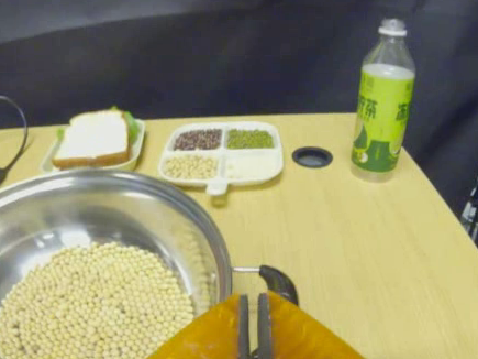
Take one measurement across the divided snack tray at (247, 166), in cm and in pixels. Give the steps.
Real span ~ 16.5 cm
Edges: (160, 158), (282, 158)
Span in pixels = 282 - 160 = 122 px
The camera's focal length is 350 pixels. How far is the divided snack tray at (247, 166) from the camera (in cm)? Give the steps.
Depth = focal length * real span / span in pixels = 350 * 16.5 / 122 = 47.3 cm
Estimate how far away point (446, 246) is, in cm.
30.7
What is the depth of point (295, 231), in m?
0.349
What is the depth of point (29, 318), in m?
0.222
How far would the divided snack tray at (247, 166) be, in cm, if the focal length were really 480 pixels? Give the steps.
Depth = focal length * real span / span in pixels = 480 * 16.5 / 122 = 64.9 cm
